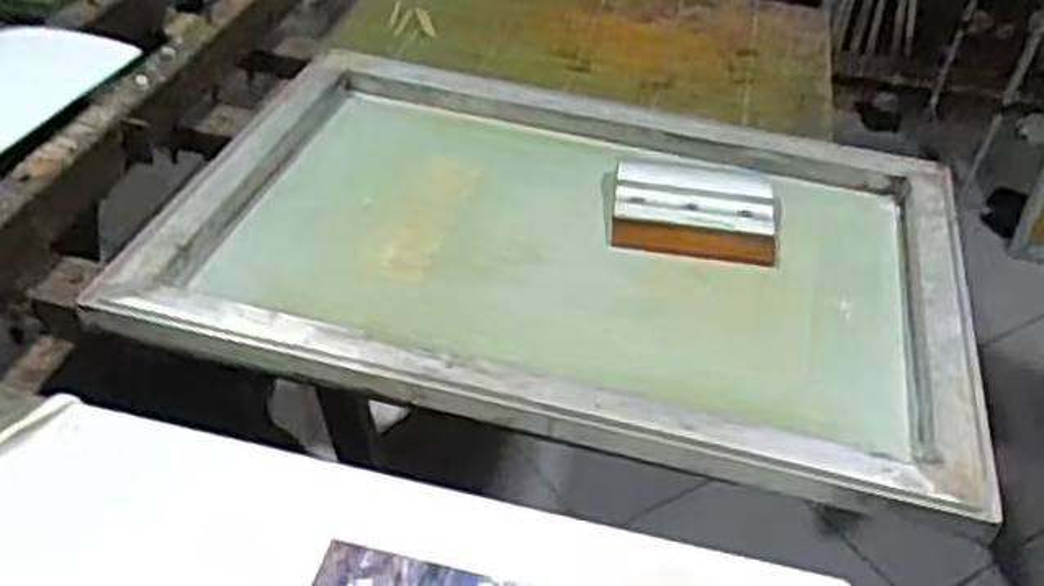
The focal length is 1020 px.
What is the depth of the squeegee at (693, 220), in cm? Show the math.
Opposite edges: (612, 202), (778, 223)
Actual span ≈ 15.5 cm
Span in the image = √((778 − 612)² + (223 − 202)²) = 167 px
Distance from the camera = focal length × actual span ÷ span in the image = 1020 × 15.5 ÷ 167 = 94.7 cm
